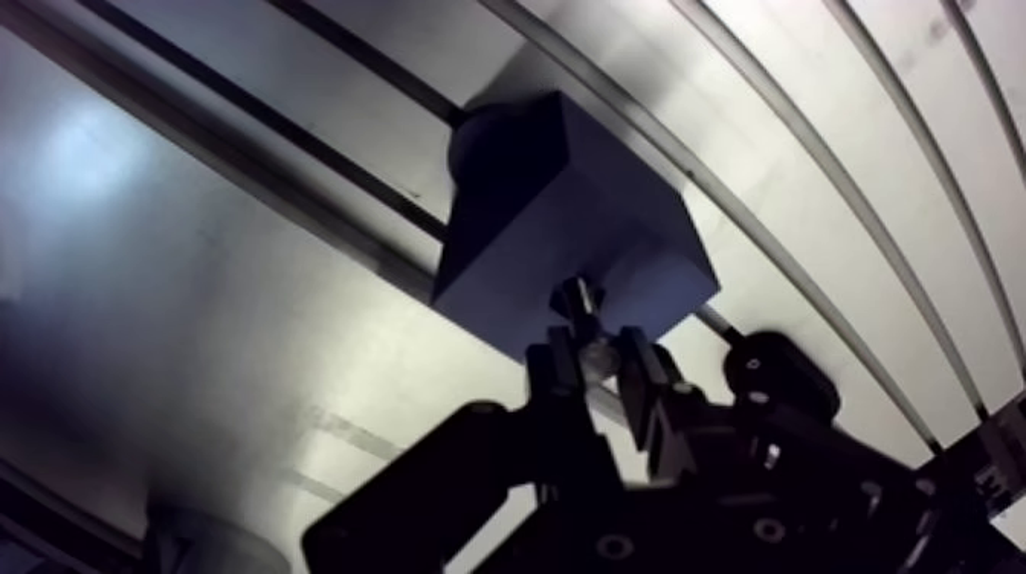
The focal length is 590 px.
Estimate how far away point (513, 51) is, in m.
0.217
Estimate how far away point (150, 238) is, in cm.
26.8
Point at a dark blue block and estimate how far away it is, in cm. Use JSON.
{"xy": [568, 212], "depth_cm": 18.3}
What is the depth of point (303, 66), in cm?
22.4
